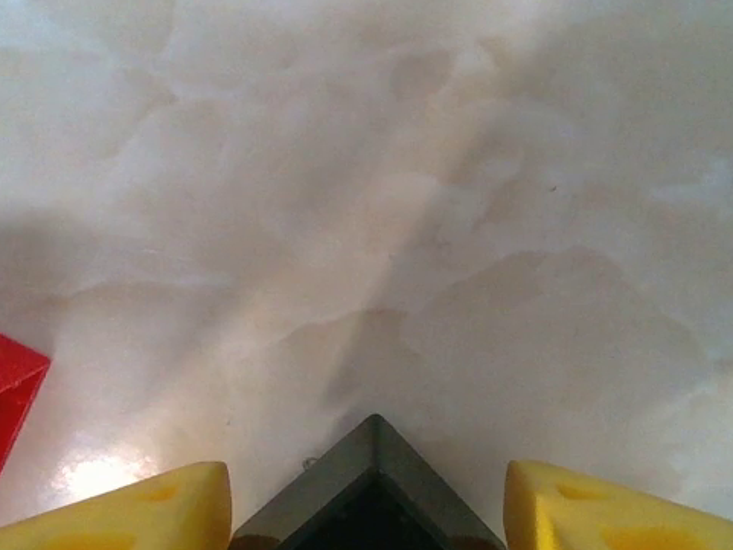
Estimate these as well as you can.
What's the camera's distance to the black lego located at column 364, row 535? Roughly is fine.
8 cm
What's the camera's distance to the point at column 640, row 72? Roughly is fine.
9 cm
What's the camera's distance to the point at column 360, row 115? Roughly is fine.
9 cm
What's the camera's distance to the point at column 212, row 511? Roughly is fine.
8 cm
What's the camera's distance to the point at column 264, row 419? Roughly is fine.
10 cm
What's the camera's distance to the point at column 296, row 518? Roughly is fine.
8 cm
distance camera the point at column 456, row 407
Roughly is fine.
10 cm
